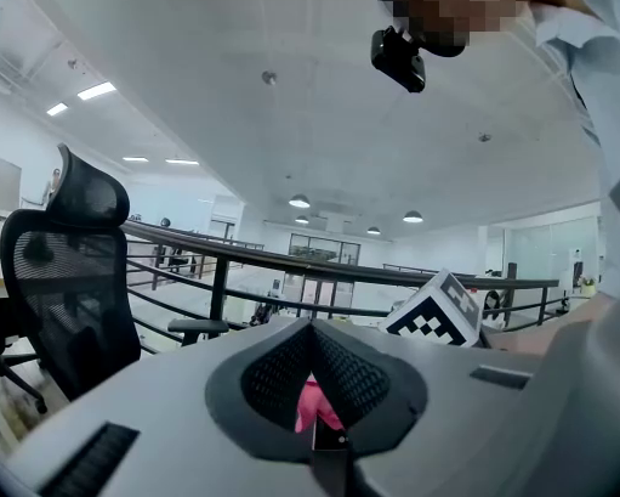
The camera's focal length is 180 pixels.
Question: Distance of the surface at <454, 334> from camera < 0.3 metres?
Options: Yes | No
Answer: Yes

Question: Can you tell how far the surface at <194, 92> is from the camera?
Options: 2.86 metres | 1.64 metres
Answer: 1.64 metres

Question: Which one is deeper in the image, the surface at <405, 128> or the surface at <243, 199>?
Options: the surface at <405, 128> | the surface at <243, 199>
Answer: the surface at <243, 199>

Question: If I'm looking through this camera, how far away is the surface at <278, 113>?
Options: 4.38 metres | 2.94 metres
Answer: 2.94 metres

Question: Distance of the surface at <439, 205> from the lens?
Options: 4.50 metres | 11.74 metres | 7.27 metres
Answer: 4.50 metres

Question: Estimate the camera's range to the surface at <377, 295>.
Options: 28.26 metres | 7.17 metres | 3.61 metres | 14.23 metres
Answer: 7.17 metres

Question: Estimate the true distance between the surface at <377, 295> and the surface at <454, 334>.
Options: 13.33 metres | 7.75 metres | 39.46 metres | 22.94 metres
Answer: 7.75 metres

